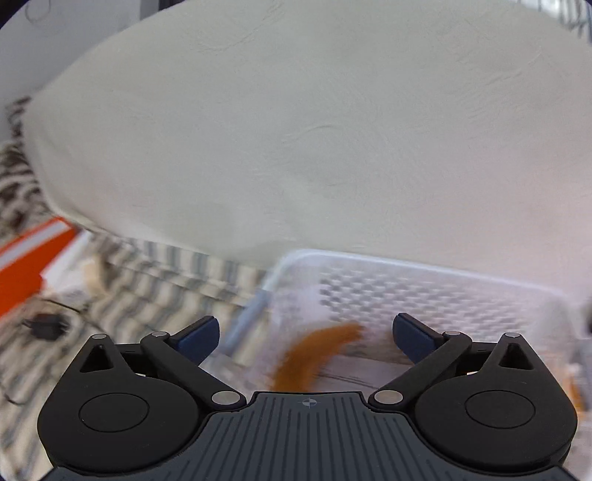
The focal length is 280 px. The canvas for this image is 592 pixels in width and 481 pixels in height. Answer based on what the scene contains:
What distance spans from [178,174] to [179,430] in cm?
49.3

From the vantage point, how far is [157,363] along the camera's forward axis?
0.250ft

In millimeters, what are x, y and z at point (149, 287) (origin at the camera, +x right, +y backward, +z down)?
(-297, -476, 73)

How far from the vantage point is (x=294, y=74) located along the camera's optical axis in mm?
304

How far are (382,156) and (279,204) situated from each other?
0.173 m

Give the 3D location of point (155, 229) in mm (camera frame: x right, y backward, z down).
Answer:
(-328, -555, -45)

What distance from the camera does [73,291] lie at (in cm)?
43.6

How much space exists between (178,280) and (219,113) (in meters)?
0.310

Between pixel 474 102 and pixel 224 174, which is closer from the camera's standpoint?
pixel 474 102

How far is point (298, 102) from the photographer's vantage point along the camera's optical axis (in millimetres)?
325

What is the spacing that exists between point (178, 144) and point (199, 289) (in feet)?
0.856

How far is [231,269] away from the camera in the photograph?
50.3cm

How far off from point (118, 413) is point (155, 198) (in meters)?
0.553

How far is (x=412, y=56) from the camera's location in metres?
0.245

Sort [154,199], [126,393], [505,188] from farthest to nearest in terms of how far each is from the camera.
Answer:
[154,199], [505,188], [126,393]

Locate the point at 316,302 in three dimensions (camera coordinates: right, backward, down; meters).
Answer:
(0.018, -0.347, 0.066)

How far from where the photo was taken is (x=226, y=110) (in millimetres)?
362

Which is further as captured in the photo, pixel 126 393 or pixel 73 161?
pixel 73 161

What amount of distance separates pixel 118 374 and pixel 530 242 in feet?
1.464

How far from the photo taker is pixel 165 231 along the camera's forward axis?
1.785 feet

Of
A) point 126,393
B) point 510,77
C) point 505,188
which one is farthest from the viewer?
point 505,188

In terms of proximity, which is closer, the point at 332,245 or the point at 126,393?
the point at 126,393

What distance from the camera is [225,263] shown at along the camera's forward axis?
511 millimetres
